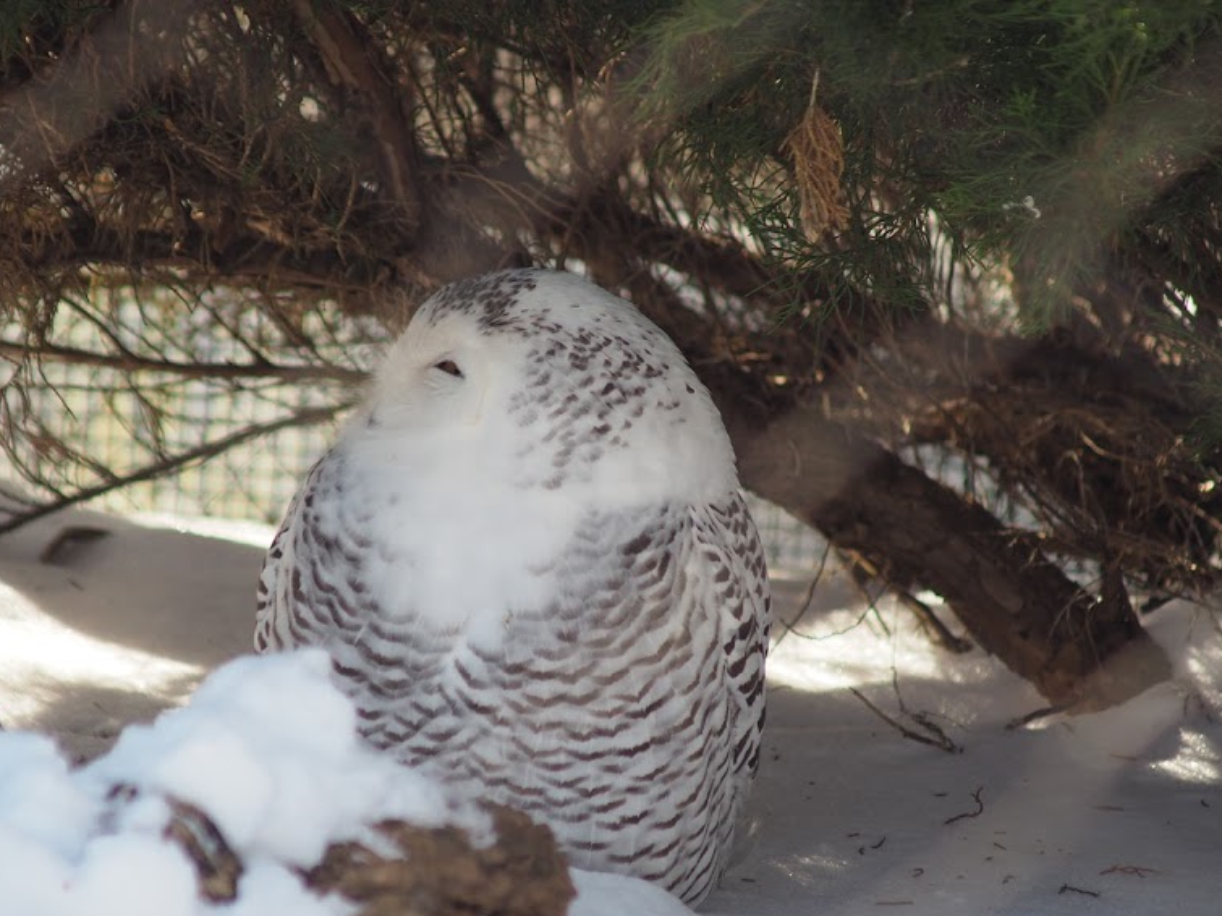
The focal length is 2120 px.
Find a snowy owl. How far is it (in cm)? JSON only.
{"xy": [544, 575], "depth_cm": 126.8}
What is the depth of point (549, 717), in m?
1.282
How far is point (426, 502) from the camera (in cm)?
128.1
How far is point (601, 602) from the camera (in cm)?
127.3
